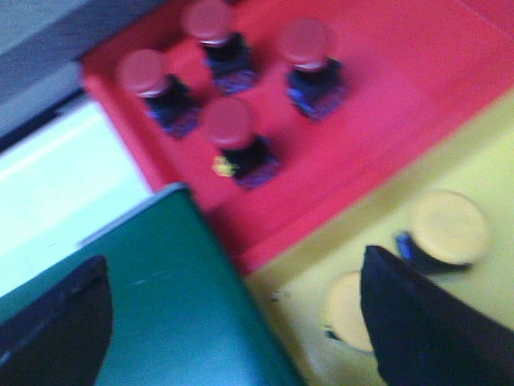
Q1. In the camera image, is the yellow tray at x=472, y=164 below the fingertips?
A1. No.

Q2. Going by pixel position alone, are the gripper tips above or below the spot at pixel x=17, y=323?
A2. Above.

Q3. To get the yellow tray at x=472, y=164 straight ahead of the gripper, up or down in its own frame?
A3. Down.

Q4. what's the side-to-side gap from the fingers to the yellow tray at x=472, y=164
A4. Right by 16.7 cm.

